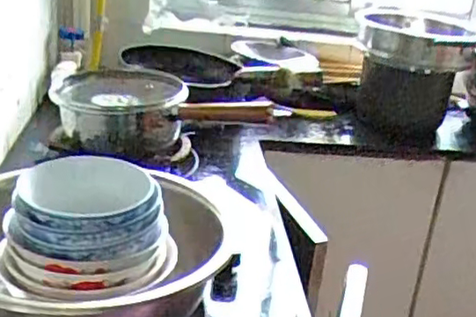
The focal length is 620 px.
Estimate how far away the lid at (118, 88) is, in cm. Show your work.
Edge pixels: (49, 93), (189, 92)
Real size ≈ 22.3 cm
Size in pixels = sqrt((189 - 49)^2 + (93 - 92)^2) = 140 px
Depth = focal length * real size / size in pixels = 620 * 22.3 / 140 = 98.8 cm
